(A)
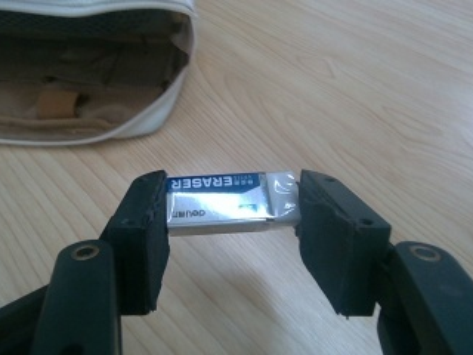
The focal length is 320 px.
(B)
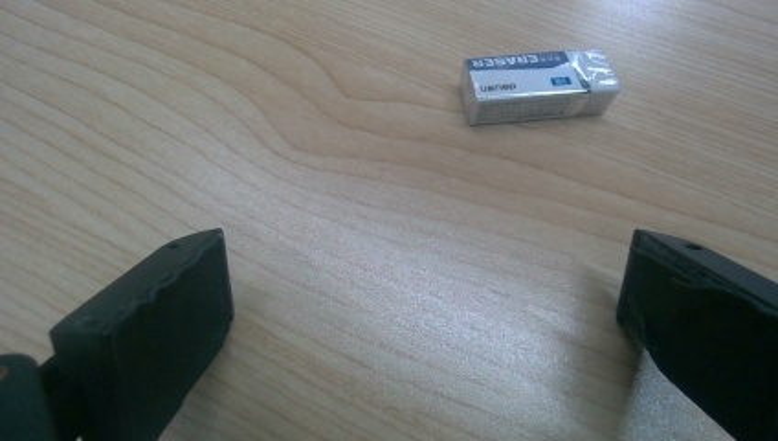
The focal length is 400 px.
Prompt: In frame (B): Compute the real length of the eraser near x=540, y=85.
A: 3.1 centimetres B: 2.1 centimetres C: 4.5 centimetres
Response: C: 4.5 centimetres

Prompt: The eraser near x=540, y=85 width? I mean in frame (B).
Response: 2.0 centimetres

